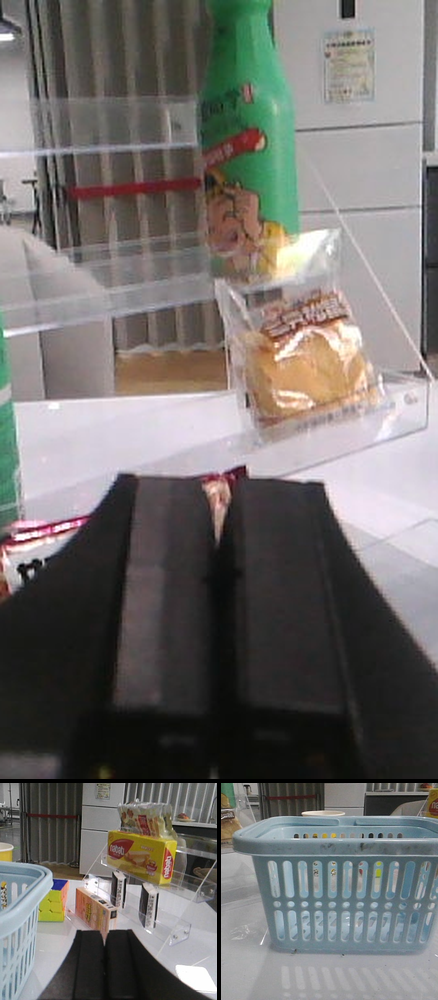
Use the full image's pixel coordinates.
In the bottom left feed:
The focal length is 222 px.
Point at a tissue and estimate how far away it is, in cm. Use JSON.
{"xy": [118, 889], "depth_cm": 49.9}
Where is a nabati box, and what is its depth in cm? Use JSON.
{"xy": [140, 856], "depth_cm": 50.3}
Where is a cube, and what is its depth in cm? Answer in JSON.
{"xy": [53, 901], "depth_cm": 56.3}
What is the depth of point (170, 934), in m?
0.382
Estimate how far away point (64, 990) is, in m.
0.071
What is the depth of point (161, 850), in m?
0.453
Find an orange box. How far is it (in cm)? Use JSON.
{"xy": [93, 912], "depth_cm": 53.1}
